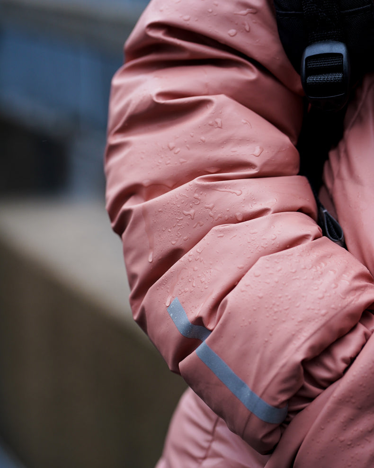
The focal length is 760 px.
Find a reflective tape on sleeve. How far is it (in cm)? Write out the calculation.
Position in the image: (224, 368)
Endpoints: (168, 307), (275, 423)
Size in the image = sqrt((275 - 168)^2 + (423 - 307)^2) = 158 px
True size ≈ 10.4 cm
Depth = focal length * true size / size in the image = 760 * 10.4 / 158 = 50.0 cm
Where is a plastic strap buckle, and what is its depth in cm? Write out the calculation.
Position in the image: (326, 74)
Endpoints: (324, 41), (328, 110)
Size in the image = sqrt((328 - 324)^2 + (110 - 41)^2) = 69 px
True size ≈ 4.7 cm
Depth = focal length * true size / size in the image = 760 * 4.7 / 69 = 51.8 cm
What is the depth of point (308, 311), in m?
0.48
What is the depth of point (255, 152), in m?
0.54
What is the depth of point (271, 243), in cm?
50.8
